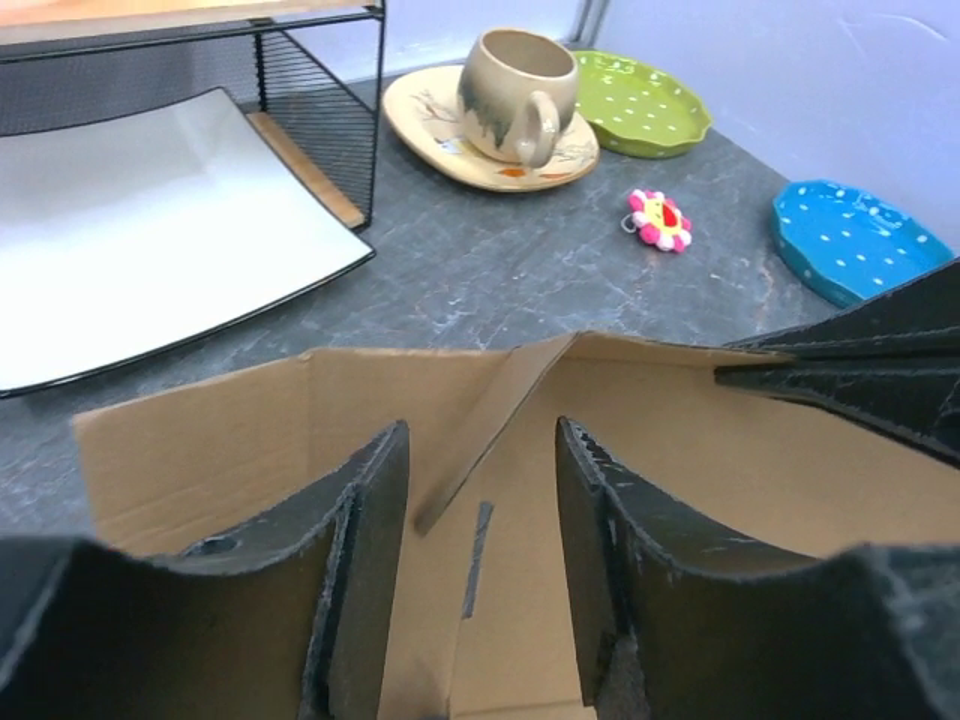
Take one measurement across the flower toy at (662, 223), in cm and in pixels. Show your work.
Actual size ~ 6.6 cm
Endpoints: (629, 201), (690, 242)
Size in the image = sqrt((690 - 629)**2 + (242 - 201)**2) = 73 px
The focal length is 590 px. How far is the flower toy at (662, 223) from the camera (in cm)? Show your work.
Depth = focal length * actual size / size in the image = 590 * 6.6 / 73 = 53.3 cm
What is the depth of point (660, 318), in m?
0.461
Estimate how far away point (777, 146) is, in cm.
68.1
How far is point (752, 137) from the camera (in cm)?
69.8
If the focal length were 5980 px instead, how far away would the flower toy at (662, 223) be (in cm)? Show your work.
Depth = focal length * actual size / size in the image = 5980 * 6.6 / 73 = 540.7 cm
